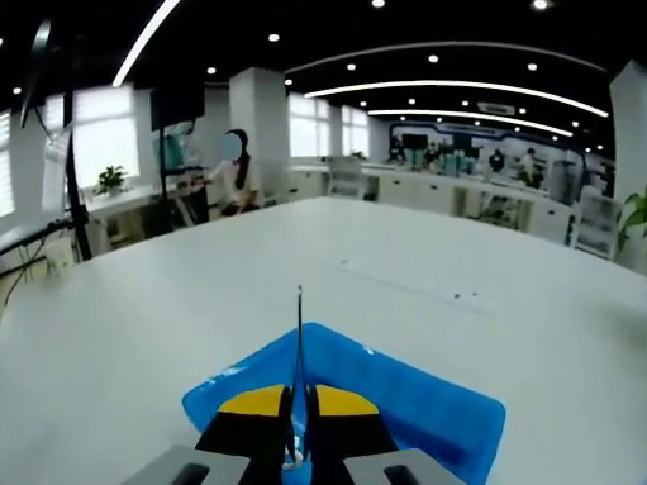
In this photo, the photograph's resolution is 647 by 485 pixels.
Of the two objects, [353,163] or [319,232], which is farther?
[353,163]

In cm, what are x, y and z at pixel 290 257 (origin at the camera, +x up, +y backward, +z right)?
(-2.8, -48.1, -5.9)

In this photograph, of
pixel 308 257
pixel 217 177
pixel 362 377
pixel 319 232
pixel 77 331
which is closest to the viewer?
pixel 362 377

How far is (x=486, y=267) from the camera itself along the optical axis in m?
0.439

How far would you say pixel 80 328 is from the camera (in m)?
0.233

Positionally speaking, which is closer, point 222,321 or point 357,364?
point 357,364

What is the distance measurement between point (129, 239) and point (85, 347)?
10.256 feet

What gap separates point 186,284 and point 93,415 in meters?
0.260

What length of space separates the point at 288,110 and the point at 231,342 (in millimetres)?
4577

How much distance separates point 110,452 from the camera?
0.102 meters

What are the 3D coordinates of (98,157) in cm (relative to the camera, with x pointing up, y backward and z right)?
(134.2, -278.0, -326.2)

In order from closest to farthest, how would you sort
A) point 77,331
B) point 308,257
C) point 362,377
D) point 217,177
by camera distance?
point 362,377
point 77,331
point 308,257
point 217,177

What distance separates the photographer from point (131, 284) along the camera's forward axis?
36.2 centimetres

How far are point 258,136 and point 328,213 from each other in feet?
11.600

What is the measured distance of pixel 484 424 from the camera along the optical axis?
115 millimetres

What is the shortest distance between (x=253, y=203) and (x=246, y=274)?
177.8cm

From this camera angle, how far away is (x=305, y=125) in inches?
208.84

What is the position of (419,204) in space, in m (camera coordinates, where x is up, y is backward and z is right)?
(0.368, -2.442, 0.923)

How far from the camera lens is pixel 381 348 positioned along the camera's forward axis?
0.251 metres

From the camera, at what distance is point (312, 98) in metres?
5.259

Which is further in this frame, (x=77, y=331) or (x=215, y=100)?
(x=215, y=100)

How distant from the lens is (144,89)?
3.096 metres

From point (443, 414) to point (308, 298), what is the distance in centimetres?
23.5
